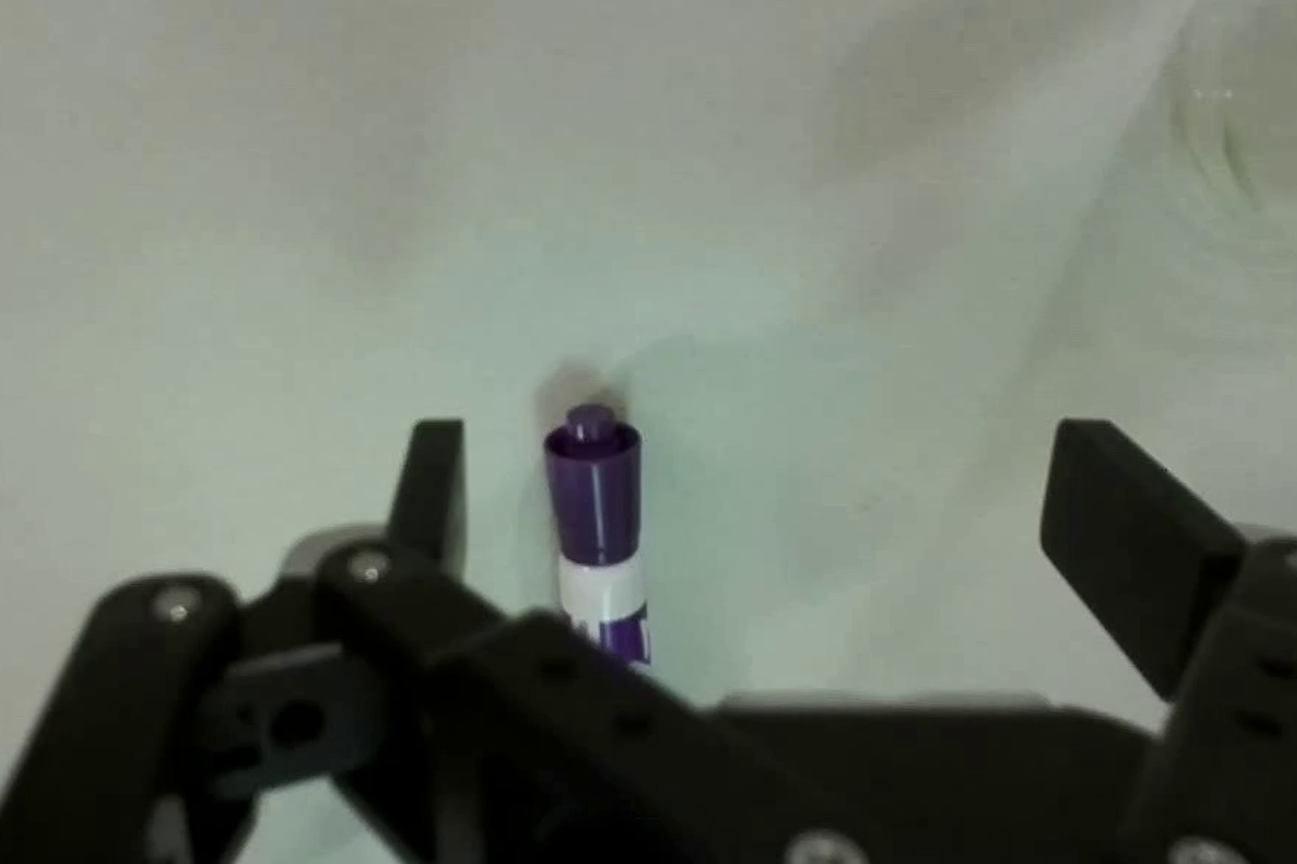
Query: Edge to edge, how wide is the purple cap?
Result: 1.7 centimeters
Query: What is the maximum extent of the purple cap?
Result: 3.0 centimeters
Query: Estimate the camera's range to the purple cap.
Result: 19.9 centimeters
